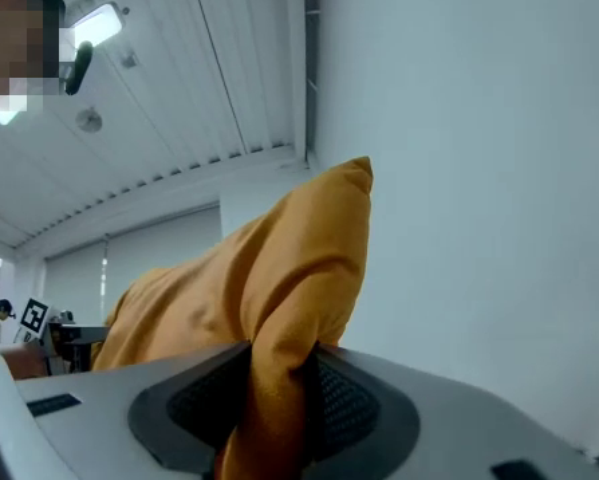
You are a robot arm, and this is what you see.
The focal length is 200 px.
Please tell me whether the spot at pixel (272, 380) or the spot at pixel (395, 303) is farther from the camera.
The spot at pixel (395, 303)

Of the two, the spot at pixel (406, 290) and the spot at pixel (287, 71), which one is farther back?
The spot at pixel (287, 71)

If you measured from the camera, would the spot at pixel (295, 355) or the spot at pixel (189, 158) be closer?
The spot at pixel (295, 355)

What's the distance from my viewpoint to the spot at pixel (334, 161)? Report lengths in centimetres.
159.4 centimeters

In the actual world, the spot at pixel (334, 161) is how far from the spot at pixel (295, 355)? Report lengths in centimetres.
168.4 centimeters

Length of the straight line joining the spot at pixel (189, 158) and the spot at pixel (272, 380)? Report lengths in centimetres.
235.8 centimeters

